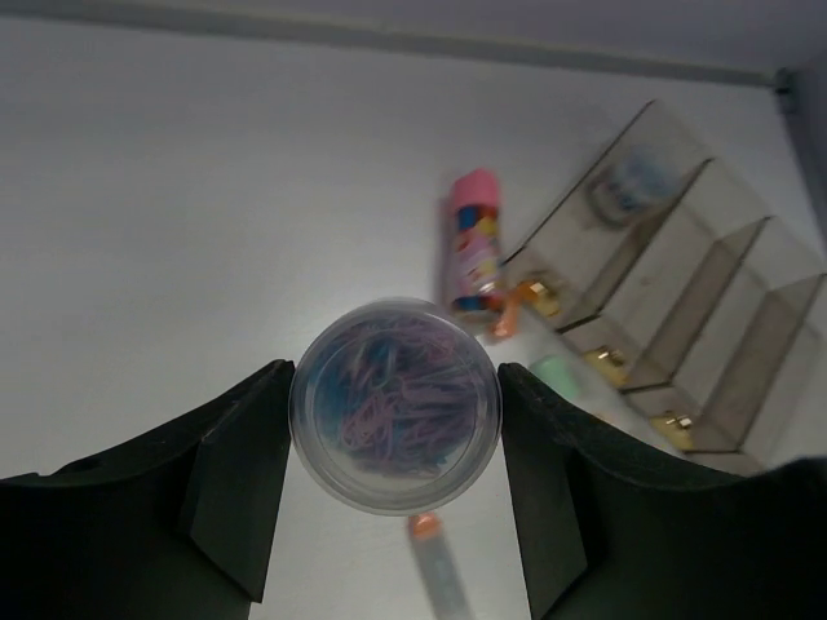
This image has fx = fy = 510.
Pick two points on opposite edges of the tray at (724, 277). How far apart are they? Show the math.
Actual span ≈ 31.1 cm
Edges: (574, 184), (796, 396)
Span in the image = √((796 − 574)² + (396 − 184)²) = 307 px
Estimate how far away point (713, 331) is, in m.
0.497
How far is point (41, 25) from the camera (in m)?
0.393
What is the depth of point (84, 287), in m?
0.353
